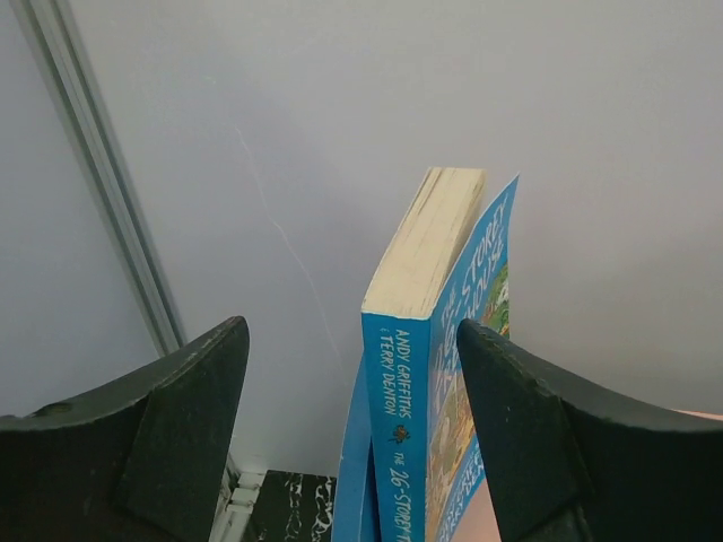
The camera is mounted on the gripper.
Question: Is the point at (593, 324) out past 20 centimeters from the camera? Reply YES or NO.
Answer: YES

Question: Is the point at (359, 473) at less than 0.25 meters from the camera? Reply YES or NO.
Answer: YES

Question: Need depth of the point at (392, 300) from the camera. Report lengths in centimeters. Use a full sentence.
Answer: Along the camera's viewing axis, the point at (392, 300) is 13.3 centimeters out.

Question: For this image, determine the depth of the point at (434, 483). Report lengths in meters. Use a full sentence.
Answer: The point at (434, 483) is at a depth of 0.187 meters.

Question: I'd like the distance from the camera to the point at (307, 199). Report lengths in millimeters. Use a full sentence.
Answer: The depth of the point at (307, 199) is 458 millimeters.

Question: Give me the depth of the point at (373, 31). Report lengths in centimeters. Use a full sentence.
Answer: The camera is separated from the point at (373, 31) by 36.5 centimeters.

